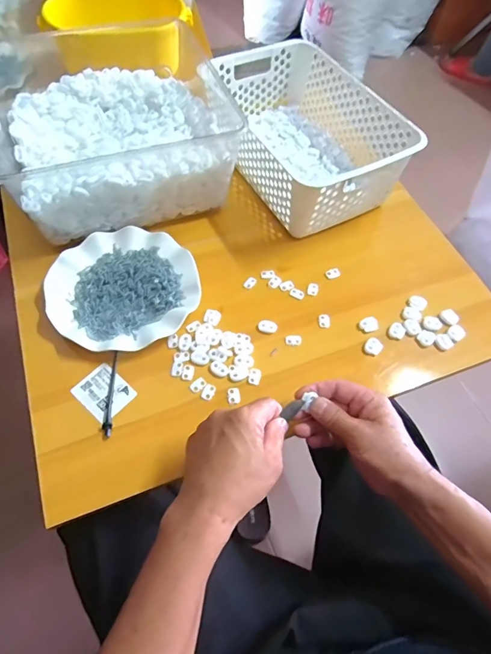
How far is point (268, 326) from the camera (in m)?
0.515
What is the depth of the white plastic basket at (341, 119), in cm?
62.5
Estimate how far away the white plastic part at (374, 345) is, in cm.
50.9
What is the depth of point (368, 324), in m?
0.522
